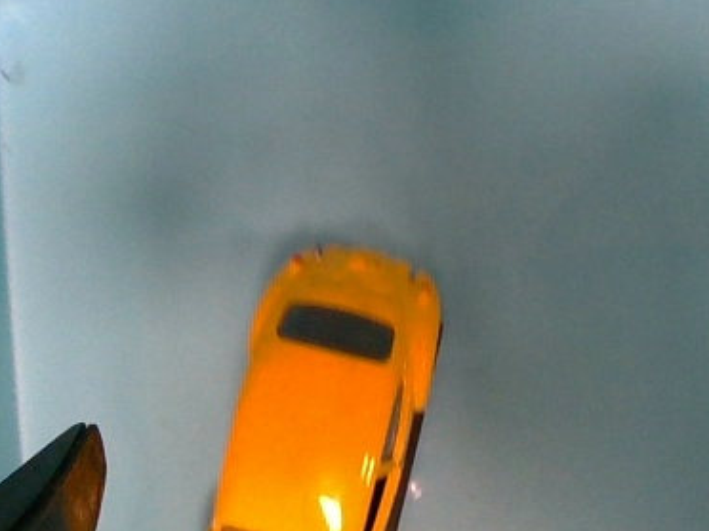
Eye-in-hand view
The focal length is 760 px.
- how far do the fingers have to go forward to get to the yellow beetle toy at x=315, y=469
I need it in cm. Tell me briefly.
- About 3.8 centimeters along the axis.
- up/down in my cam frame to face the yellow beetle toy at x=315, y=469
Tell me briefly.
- Looks like down.
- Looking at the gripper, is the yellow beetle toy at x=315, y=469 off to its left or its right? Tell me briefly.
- Left!
